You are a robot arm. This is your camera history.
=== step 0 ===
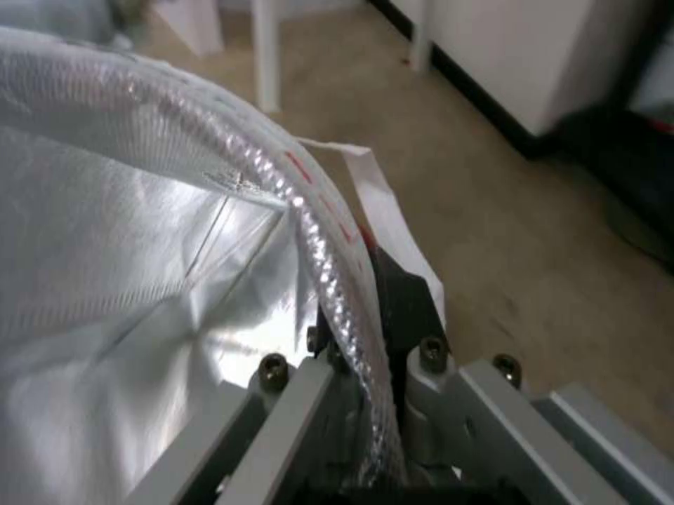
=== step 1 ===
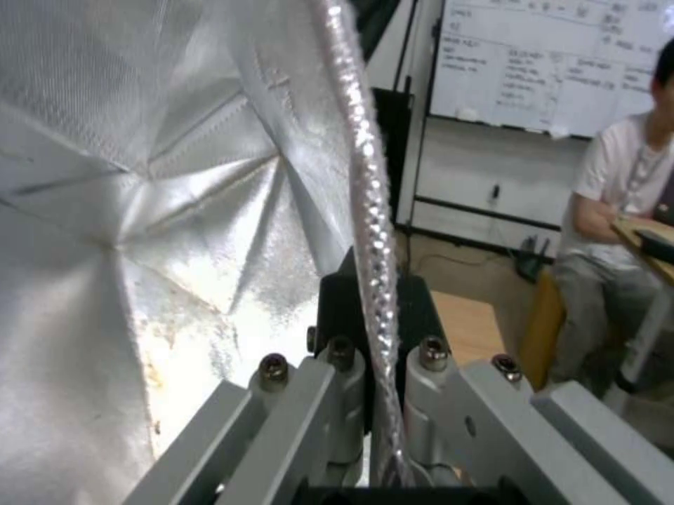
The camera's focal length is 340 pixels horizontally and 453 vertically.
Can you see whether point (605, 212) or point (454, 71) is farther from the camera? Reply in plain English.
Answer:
I think point (454, 71).
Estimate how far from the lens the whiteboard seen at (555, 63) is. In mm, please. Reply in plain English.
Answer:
Maybe 2075 mm.
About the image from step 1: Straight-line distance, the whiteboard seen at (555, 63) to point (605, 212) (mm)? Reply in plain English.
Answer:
About 1010 mm apart.
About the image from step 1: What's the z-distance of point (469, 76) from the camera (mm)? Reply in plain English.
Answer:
The camera is 2176 mm from point (469, 76).
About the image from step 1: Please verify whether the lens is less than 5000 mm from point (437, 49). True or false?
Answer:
true
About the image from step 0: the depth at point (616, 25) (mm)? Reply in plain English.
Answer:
About 796 mm.
